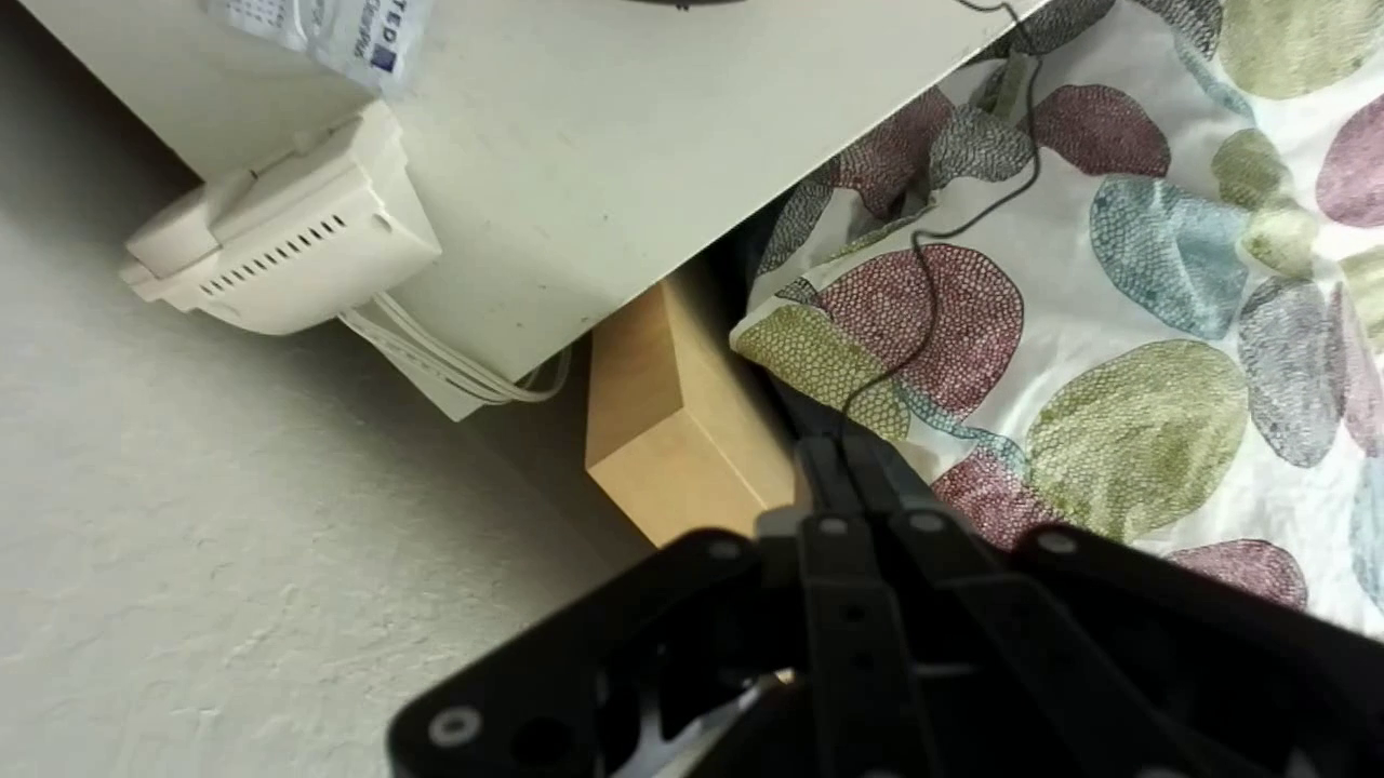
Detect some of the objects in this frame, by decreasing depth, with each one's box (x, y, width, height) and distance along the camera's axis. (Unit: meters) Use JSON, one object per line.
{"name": "leaf patterned blanket", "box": [731, 0, 653, 638], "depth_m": 0.462}
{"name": "white cable", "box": [341, 293, 230, 112], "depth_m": 0.369}
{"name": "light wooden box", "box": [586, 263, 208, 283], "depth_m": 0.322}
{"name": "white plastic device", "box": [121, 103, 319, 232], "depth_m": 0.295}

